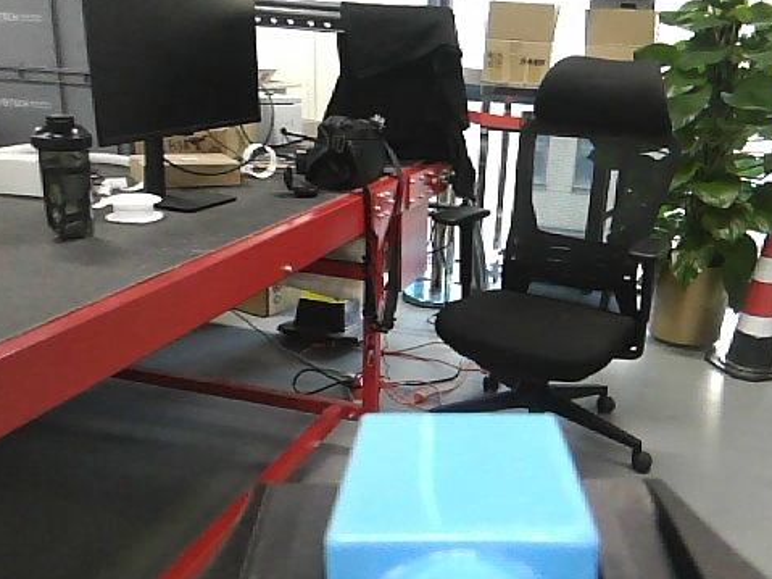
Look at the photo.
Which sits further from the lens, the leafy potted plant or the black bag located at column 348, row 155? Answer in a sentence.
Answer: I think the leafy potted plant.
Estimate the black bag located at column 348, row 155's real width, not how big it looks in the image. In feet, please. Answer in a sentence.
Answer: I'd say 0.5 feet.
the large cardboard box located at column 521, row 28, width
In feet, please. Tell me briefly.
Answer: Maybe 0.8 feet.
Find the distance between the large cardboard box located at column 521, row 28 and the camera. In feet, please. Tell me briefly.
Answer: 9.7 feet, roughly.
